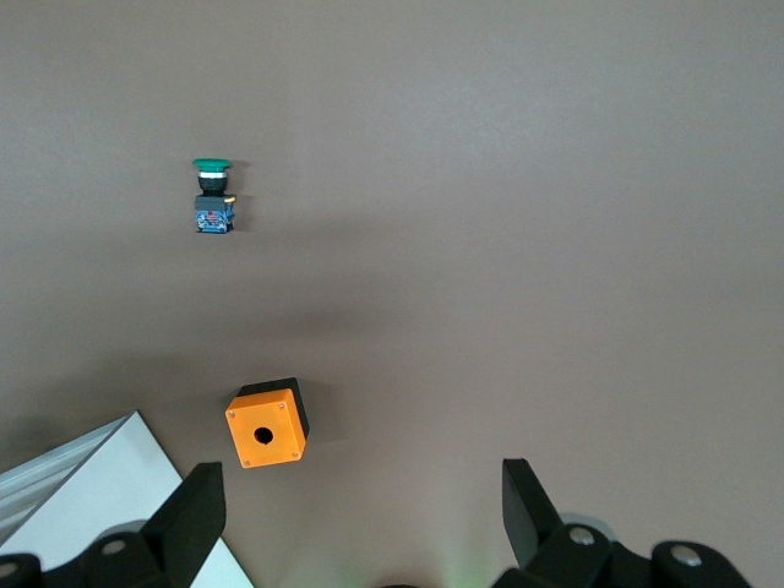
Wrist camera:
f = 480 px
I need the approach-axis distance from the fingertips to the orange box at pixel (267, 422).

approximately 363 mm

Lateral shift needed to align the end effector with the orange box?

130 mm left

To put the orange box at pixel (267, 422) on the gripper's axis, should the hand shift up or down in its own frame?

down

